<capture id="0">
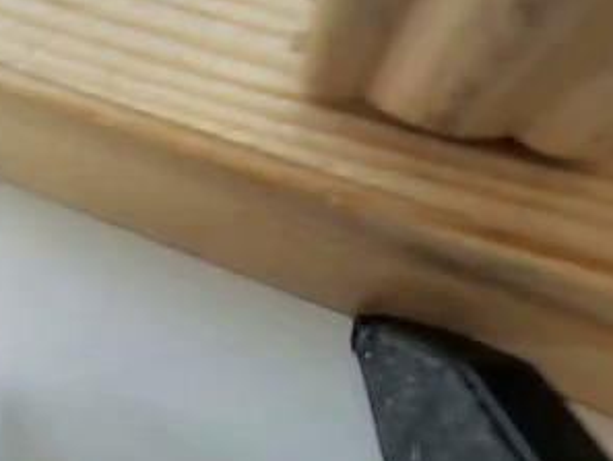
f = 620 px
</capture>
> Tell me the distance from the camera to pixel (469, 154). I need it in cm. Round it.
From the look of it, pixel (469, 154) is 9 cm from the camera.
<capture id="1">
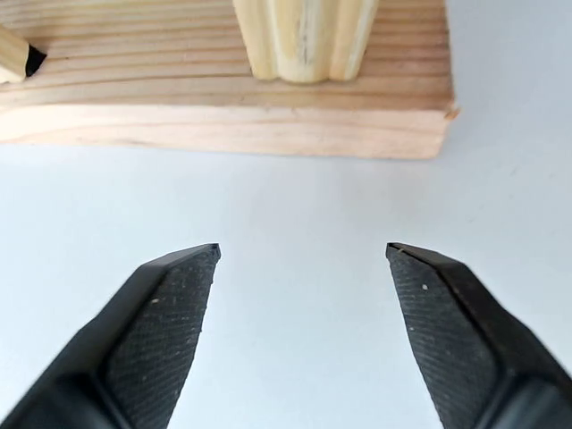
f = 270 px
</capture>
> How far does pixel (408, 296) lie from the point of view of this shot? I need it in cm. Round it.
The camera sees pixel (408, 296) at a depth of 8 cm.
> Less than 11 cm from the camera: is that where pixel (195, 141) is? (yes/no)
No.
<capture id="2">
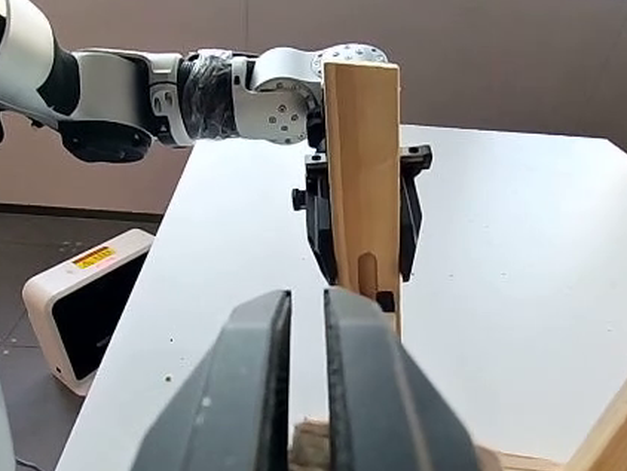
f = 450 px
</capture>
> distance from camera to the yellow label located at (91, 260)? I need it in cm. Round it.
The depth of the yellow label located at (91, 260) is 103 cm.
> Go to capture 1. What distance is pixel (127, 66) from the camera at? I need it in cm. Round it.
The distance from the camera to pixel (127, 66) is 16 cm.
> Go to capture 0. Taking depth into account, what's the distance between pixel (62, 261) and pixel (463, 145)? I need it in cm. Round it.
As the crow flies, pixel (62, 261) to pixel (463, 145) is 7 cm.
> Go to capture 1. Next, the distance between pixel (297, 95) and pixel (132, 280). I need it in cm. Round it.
Taking depth into account, pixel (297, 95) and pixel (132, 280) are 11 cm apart.
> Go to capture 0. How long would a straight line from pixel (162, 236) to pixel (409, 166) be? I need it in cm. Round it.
From pixel (162, 236) to pixel (409, 166) it is 5 cm.
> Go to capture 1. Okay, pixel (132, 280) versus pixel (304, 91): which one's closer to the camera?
Between pixel (132, 280) and pixel (304, 91), the one that comes first in depth is pixel (132, 280).
